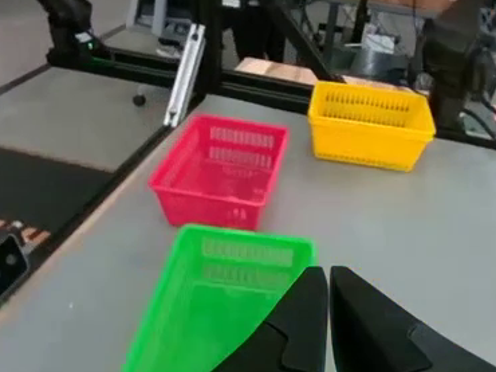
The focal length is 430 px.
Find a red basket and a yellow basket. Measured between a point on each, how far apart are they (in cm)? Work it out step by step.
Red basket: pixel (212, 180), depth: about 50.4 cm
Yellow basket: pixel (358, 125), depth: about 51.5 cm
Difference in the image plane: about 18.4 cm
Depth difference = 51.5 - 50.4 = 1.1 cm
Distance = sqrt(difference in the image plane^2 + depth difference^2) = sqrt(18.4^2 + 1.1^2) = 18.4 cm
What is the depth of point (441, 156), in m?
0.603
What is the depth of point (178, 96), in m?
0.604
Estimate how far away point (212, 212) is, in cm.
40.9
